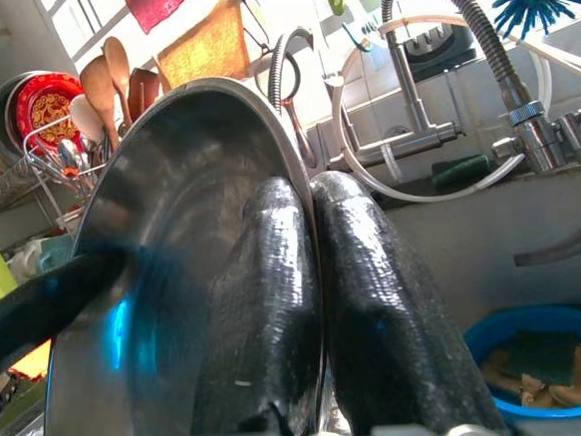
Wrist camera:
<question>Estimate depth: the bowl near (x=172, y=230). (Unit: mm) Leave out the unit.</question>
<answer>212</answer>
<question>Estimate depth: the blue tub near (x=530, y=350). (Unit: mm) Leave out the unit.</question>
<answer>452</answer>
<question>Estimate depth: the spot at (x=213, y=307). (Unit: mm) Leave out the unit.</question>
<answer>65</answer>
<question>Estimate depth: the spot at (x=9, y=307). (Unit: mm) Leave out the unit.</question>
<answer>184</answer>
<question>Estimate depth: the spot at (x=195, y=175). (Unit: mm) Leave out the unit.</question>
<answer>196</answer>
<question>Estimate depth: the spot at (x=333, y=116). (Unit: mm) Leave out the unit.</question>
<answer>529</answer>
